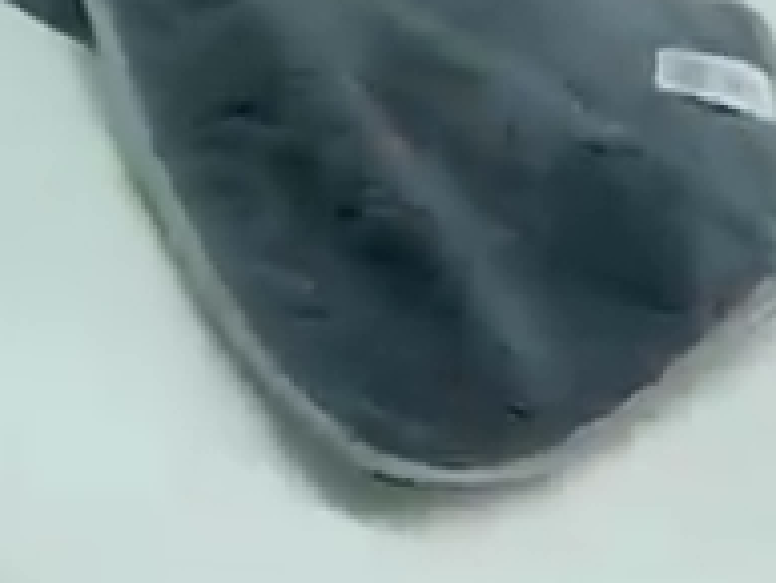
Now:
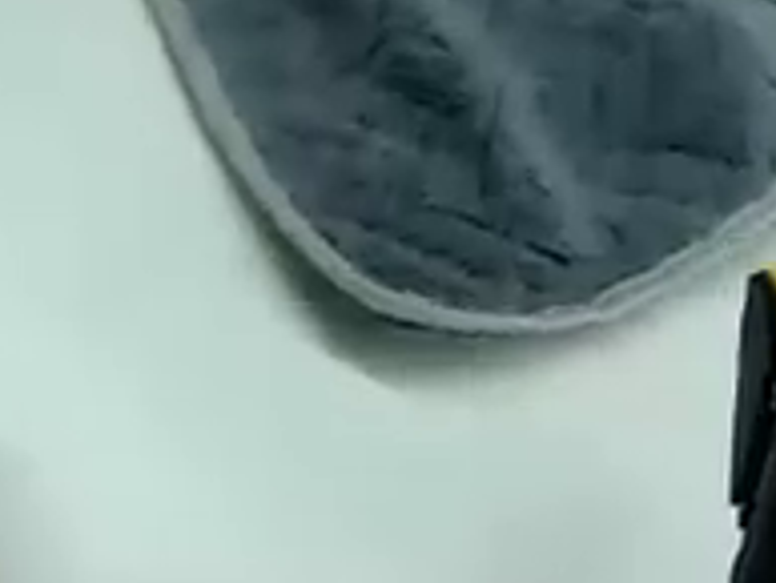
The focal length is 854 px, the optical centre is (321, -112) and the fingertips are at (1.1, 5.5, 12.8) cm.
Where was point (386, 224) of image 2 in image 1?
[362, 388]
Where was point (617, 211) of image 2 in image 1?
[573, 362]
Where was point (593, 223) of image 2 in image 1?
[551, 376]
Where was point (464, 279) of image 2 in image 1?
[434, 437]
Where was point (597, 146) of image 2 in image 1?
[553, 300]
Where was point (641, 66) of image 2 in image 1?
[594, 213]
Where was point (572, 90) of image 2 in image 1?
[530, 244]
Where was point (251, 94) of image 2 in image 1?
[233, 263]
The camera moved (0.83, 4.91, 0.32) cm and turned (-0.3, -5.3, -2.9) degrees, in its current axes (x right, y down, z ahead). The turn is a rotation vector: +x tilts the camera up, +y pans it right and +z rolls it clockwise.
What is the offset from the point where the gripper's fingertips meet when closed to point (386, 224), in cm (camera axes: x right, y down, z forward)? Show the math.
Same point in image 1: (362, 388)
Lens distortion: too large to triangulate
Estimated depth ≈ 16.5 cm
Right of the camera ≈ 1.3 cm
Down from the camera ≈ 6.9 cm
Offset = (right, down, depth) − fingertips = (1.3, 6.9, 16.5) − (1.1, 5.5, 12.8) = (0.2, 1.4, 3.7) cm
Between the fingers? no
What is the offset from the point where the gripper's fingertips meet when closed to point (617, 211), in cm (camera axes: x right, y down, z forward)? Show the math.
Same point in image 1: (573, 362)
Lens distortion: too large to triangulate
Estimated depth ≈ 17.3 cm
Right of the camera ≈ 6.6 cm
Down from the camera ≈ 7.2 cm
Offset = (right, down, depth) − fingertips = (6.6, 7.2, 17.3) − (1.1, 5.5, 12.8) = (5.5, 1.7, 4.5) cm
Between the fingers? no
